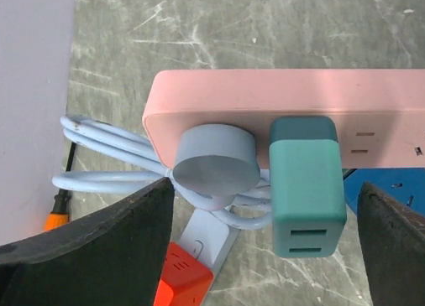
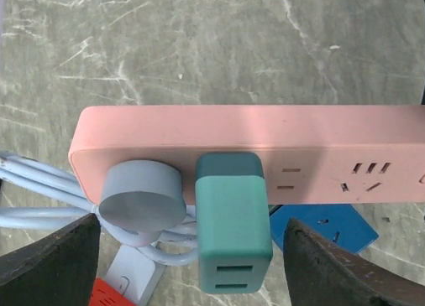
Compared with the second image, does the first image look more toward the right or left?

left

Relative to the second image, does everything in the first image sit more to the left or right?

right

